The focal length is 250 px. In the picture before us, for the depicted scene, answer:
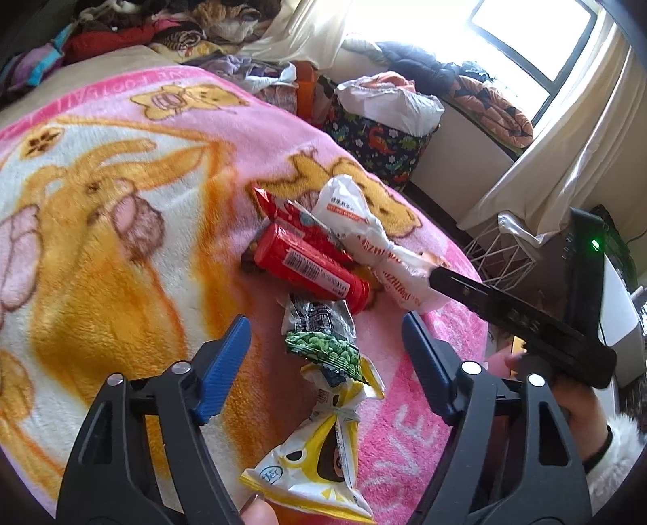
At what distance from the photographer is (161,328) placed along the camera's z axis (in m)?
0.125

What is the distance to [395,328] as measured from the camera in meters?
0.218

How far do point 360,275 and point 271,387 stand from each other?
0.137 metres

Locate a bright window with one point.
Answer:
(537, 45)

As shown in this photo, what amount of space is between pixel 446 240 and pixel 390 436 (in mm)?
297

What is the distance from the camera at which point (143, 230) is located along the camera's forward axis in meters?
0.154

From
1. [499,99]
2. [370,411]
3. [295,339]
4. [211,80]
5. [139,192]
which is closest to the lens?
[295,339]

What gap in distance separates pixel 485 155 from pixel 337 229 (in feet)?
4.498

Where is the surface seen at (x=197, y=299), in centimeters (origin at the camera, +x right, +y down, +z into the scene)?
(-8.3, 2.8, 14.9)

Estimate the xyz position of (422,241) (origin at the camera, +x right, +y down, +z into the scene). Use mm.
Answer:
(133, -21, 315)

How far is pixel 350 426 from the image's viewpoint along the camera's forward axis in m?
0.123

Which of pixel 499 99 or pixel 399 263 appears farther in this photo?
pixel 499 99

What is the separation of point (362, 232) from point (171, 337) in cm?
17.3

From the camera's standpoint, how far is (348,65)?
4.112 ft

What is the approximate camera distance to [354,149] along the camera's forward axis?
1089 millimetres

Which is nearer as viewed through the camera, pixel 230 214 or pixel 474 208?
pixel 230 214

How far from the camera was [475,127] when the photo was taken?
3.460 feet

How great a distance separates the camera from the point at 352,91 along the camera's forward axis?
88.6 cm
